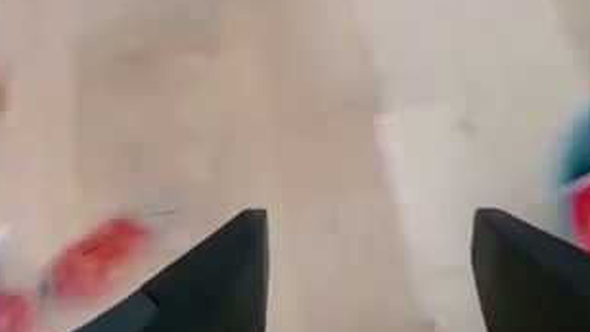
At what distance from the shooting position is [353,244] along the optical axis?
26.0 cm

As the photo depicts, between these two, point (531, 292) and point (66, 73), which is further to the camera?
point (66, 73)

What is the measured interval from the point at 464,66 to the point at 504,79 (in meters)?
0.019

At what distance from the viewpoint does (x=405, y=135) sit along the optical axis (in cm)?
27.1

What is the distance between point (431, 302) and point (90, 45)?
0.207 m

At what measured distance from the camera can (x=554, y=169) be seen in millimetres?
254

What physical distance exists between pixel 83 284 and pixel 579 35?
245 mm

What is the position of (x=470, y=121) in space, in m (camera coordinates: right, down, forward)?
(0.077, -0.019, 0.267)

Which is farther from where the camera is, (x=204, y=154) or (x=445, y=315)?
(x=204, y=154)

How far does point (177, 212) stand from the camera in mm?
278

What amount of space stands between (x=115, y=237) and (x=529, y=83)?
0.195 m

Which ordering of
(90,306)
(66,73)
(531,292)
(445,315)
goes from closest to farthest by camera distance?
1. (531,292)
2. (445,315)
3. (90,306)
4. (66,73)

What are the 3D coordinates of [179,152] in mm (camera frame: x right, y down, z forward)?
(-53, -6, 287)

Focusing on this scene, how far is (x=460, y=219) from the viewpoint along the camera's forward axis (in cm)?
25.5

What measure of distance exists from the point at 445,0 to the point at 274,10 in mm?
82

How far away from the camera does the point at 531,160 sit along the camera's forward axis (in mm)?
257

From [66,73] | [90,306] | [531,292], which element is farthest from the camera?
[66,73]

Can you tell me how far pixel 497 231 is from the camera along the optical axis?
0.096 metres

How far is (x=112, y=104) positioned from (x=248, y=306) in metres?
0.235

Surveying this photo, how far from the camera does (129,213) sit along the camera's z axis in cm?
28.2

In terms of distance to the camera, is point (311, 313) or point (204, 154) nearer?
point (311, 313)

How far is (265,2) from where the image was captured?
0.999 ft

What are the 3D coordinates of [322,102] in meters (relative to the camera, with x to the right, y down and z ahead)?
(0.013, -0.029, 0.282)
